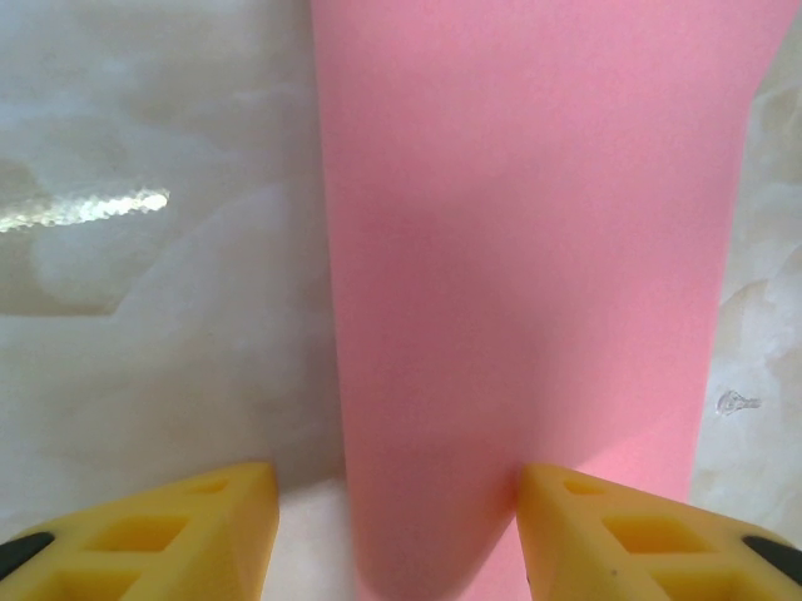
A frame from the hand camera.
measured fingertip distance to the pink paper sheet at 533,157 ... 2.6 in
